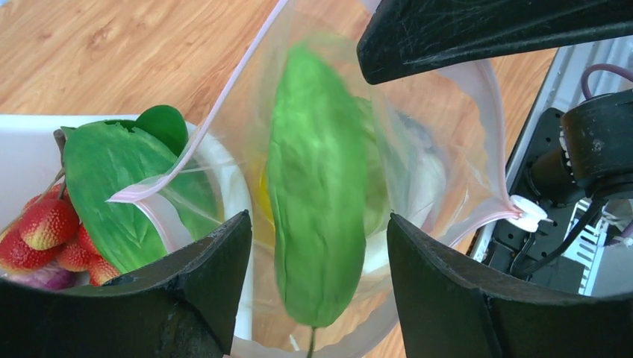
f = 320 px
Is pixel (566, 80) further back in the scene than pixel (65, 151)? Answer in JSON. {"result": true}
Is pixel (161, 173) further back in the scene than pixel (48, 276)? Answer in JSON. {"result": false}
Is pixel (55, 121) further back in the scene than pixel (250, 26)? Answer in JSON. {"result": false}
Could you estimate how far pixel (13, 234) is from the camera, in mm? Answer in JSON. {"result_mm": 250}
